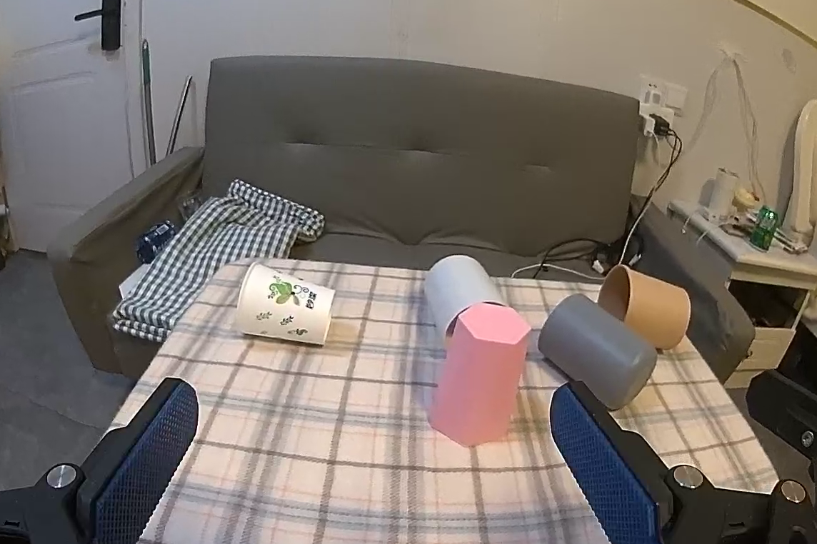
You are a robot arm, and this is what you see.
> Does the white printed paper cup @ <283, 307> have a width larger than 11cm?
no
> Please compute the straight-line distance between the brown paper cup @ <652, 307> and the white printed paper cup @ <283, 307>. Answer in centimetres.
Approximately 36.8cm.
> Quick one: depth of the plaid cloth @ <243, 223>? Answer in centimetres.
About 99.1cm from the camera.
